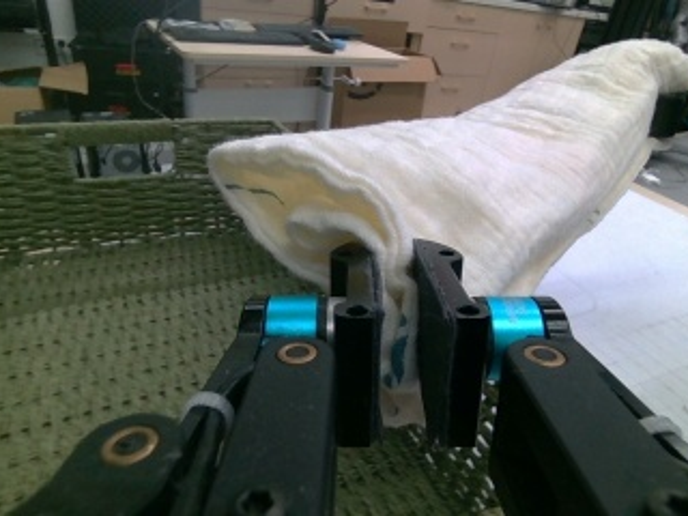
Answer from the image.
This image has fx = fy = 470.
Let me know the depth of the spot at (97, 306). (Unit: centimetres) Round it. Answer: About 36cm
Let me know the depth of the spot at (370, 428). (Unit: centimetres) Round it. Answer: About 8cm
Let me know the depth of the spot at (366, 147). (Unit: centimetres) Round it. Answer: About 14cm
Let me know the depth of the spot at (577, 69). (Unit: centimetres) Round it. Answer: About 25cm
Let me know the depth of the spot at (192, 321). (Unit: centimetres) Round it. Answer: About 35cm
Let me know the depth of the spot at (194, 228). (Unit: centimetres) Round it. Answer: About 45cm
